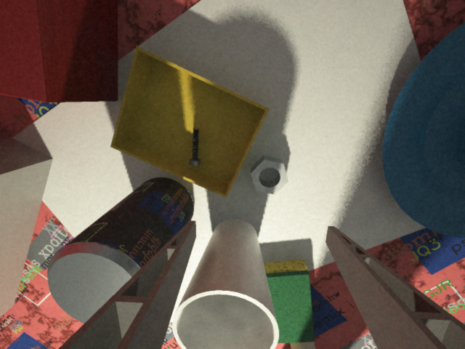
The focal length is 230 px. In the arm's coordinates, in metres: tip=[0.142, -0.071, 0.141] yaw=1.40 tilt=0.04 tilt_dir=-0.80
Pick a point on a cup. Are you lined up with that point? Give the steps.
Cup: pixel (227, 313)
Where the gripper would land: (255, 169)
Error right in the picture: about -0.021 m
Error up in the picture: about -0.118 m
Picture right, in the arm's axes = (cos(yaw), sin(yaw)) = (cos(1.40), sin(1.40)) = (0.170, 0.985)
Picture up, in the arm's axes = (-sin(yaw), cos(yaw)) = (-0.985, 0.170)
Move = error right * picture right + error up * picture up = -0.021 * (0.170, 0.985) + (-0.118) * (-0.985, 0.170) = (0.113, -0.041) m
Goal = tip + move = (0.142, -0.071) + (0.113, -0.041) = (0.255, -0.112) m
Distance to move = sqrt(0.113^2 + (-0.041)^2) = 0.120 m
Lined up (within 0.02 m)? 0.120 >= 0.02, so no
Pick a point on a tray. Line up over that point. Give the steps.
Tray: pixel (174, 116)
Where the gripper would land: (255, 169)
Error right in the picture: about -0.081 m
Error up in the picture: about 0.046 m
Picture right, in the arm's axes = (cos(yaw), sin(yaw)) = (cos(1.40), sin(1.40)) = (0.170, 0.985)
Picture up, in the arm's axes = (-sin(yaw), cos(yaw)) = (-0.985, 0.170)
Move = error right * picture right + error up * picture up = -0.081 * (0.170, 0.985) + 0.046 * (-0.985, 0.170) = (-0.059, -0.072) m
Goal = tip + move = (0.142, -0.071) + (-0.059, -0.072) = (0.083, -0.143) m
Distance to move = sqrt((-0.059)^2 + (-0.072)^2) = 0.093 m
Lined up before moving (within 0.02 m)? 0.093 >= 0.02, so no
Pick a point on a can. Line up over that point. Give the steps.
Can: pixel (117, 246)
Where the gripper would land: (255, 169)
Error right in the picture: about -0.083 m
Error up in the picture: about -0.019 m
Picture right, in the arm's axes = (cos(yaw), sin(yaw)) = (cos(1.40), sin(1.40)) = (0.170, 0.985)
Picture up, in the arm's axes = (-sin(yaw), cos(yaw)) = (-0.985, 0.170)
Move = error right * picture right + error up * picture up = -0.083 * (0.170, 0.985) + (-0.019) * (-0.985, 0.170) = (0.005, -0.085) m
Goal = tip + move = (0.142, -0.071) + (0.005, -0.085) = (0.147, -0.156) m
Distance to move = sqrt(0.005^2 + (-0.085)^2) = 0.085 m
Lined up before moving (within 0.02 m)? 0.085 >= 0.02, so no
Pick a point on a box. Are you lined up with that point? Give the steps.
Box: pixel (59, 50)
Where the gripper would land: (255, 169)
Error right in the picture: about -0.131 m
Error up in the picture: about 0.091 m
Picture right, in the arm's axes = (cos(yaw), sin(yaw)) = (cos(1.40), sin(1.40)) = (0.170, 0.985)
Picture up, in the arm's axes = (-sin(yaw), cos(yaw)) = (-0.985, 0.170)
Move = error right * picture right + error up * picture up = -0.131 * (0.170, 0.985) + 0.091 * (-0.985, 0.170) = (-0.112, -0.114) m
Goal = tip + move = (0.142, -0.071) + (-0.112, -0.114) = (0.030, -0.185) m
Distance to move = sqrt((-0.112)^2 + (-0.114)^2) = 0.160 m
Lined up (within 0.02 m)? 0.160 >= 0.02, so no
